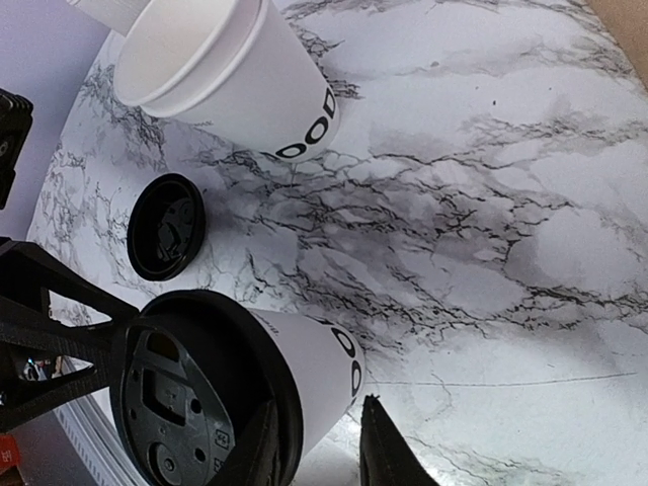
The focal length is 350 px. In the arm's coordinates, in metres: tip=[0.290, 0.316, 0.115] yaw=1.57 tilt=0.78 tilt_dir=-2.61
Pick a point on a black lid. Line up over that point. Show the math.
Black lid: pixel (192, 395)
Where the gripper would land: (401, 363)
Offset right in the image ≈ -0.035 m
Offset up in the image ≈ 0.005 m, ignoring height (the point only appears below the landing spot because of the viewpoint)
Image right, in the arm's axes = (cos(yaw), sin(yaw)) = (cos(1.57), sin(1.57)) = (0.001, 1.000)
Image up, in the arm's axes = (-sin(yaw), cos(yaw)) = (-1.000, 0.001)
Move = offset right * image right + offset up * image up = -0.035 * (0.001, 1.000) + 0.005 * (-1.000, 0.001) = (-0.005, -0.035) m
New position = tip + move = (0.290, 0.316) + (-0.005, -0.035) = (0.285, 0.281) m
Length of the move = sqrt((-0.005)^2 + (-0.035)^2) = 0.035 m
Lined up before the move (within 0.02 m)? 0.035 >= 0.02, so no
